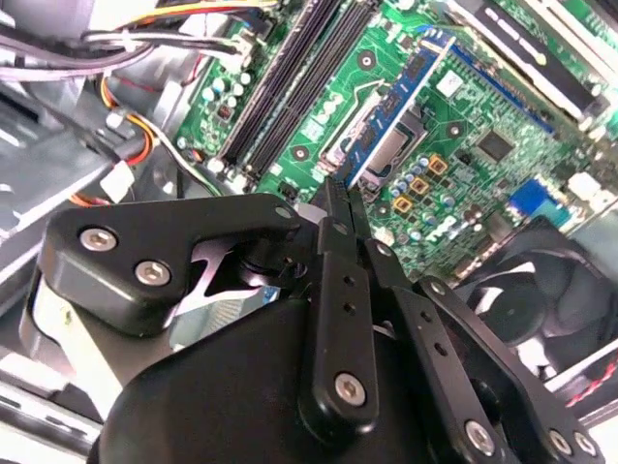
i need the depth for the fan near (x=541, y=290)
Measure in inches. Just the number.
8.0

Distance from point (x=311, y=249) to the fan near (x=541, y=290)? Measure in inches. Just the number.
6.0

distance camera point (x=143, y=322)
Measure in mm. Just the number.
71

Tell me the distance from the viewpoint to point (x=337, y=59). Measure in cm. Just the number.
23.8

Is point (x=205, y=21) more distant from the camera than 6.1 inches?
Yes.

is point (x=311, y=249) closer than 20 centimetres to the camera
Yes.

